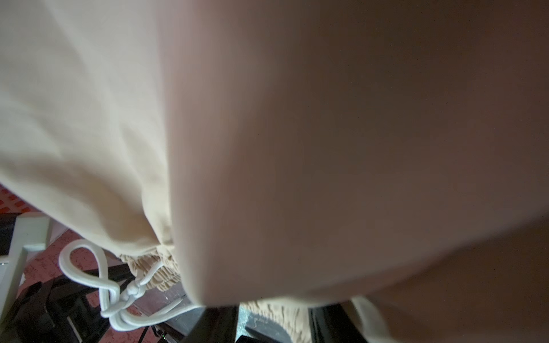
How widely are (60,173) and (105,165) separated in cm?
1.7

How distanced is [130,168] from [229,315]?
0.262ft

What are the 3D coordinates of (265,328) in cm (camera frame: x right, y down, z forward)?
(-0.5, 12.6, 16.1)

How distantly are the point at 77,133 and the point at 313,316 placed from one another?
127 mm

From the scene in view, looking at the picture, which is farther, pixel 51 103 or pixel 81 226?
pixel 81 226

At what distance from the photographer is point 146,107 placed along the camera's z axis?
74 millimetres

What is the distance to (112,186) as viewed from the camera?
0.353 feet

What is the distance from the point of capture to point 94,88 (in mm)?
75

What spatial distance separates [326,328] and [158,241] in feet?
0.363

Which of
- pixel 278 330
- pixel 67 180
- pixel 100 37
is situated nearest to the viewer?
pixel 100 37

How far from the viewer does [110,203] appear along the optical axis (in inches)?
4.25

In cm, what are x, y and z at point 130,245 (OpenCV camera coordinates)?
(-8.6, 4.4, 11.7)

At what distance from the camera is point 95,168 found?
9.9cm

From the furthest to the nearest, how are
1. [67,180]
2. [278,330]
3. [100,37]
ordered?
[278,330] → [67,180] → [100,37]

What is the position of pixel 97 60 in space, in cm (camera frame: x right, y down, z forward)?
(-6.0, -3.5, 6.7)

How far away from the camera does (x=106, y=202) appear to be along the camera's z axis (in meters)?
0.106

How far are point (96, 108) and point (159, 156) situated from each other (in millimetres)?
30

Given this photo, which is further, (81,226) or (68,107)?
(81,226)

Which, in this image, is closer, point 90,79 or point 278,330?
point 90,79

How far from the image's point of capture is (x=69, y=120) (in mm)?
83

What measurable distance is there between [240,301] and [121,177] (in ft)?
0.282

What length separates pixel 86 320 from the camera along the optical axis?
202 mm

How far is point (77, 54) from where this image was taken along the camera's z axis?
6.7 cm
